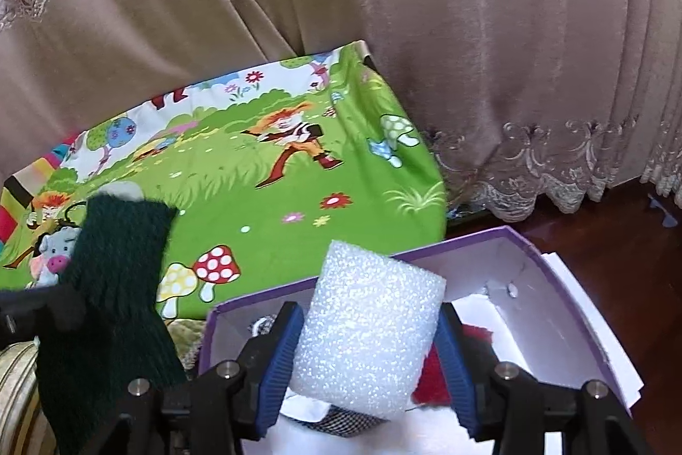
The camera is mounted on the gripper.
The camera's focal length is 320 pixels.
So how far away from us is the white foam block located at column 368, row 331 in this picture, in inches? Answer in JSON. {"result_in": 4.2}
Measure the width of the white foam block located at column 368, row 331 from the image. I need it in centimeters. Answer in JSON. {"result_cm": 4.5}
